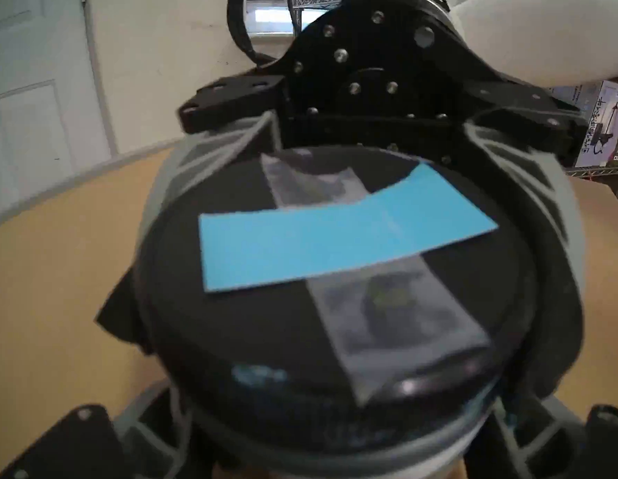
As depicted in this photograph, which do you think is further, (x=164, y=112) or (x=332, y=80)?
(x=164, y=112)

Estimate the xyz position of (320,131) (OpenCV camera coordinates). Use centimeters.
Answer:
(0.4, -4.4, 13.9)

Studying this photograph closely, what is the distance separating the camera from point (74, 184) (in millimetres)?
280

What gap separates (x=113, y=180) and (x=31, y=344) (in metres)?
0.19

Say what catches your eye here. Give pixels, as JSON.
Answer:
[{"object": "light-blue tape strip", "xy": [340, 235]}]

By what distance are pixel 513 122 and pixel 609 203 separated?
307mm

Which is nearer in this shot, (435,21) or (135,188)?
(435,21)

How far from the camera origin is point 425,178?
0.264 ft

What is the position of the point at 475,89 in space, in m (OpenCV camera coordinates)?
(0.055, -0.051, 0.107)

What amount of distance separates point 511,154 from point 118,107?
109.9cm

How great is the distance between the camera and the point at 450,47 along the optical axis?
11.3cm

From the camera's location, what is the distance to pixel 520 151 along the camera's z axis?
8.9cm

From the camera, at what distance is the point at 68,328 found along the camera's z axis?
148mm

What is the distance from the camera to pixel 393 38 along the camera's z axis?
0.386 ft

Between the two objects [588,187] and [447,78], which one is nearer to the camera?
[447,78]

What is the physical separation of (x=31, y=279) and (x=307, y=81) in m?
0.18

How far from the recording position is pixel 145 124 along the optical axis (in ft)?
3.24

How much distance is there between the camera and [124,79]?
0.91 metres
